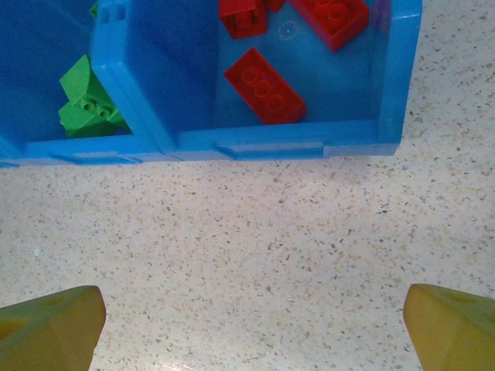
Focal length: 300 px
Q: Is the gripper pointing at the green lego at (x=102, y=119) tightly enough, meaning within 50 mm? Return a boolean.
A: False
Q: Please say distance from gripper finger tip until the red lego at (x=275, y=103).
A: 162 mm.
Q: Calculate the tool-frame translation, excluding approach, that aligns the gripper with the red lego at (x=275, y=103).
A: 18 mm right, then 30 mm up.
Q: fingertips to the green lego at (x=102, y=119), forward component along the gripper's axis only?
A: 204 mm.
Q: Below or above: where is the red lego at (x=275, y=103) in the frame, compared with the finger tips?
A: Above.
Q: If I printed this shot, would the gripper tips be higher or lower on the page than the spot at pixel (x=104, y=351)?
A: Higher.
